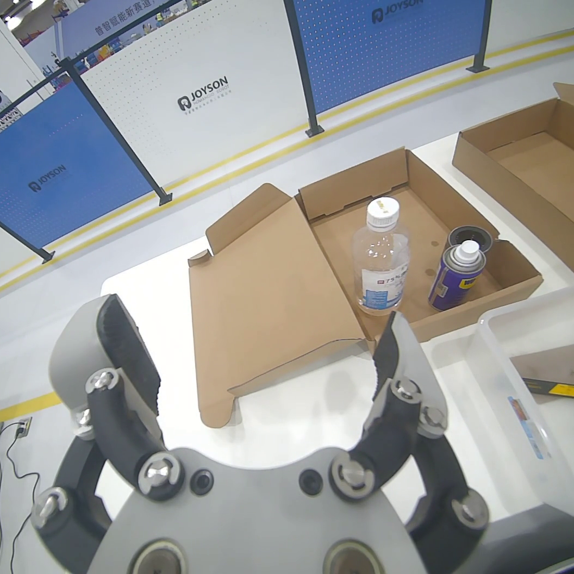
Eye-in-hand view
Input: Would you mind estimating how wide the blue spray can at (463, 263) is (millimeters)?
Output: 44 mm
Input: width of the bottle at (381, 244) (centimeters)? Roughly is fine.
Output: 6 cm
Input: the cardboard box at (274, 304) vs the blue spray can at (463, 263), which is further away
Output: the cardboard box
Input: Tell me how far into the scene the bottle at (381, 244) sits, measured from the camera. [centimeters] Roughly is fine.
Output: 28 cm
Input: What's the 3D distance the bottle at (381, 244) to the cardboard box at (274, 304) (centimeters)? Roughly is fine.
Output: 18 cm
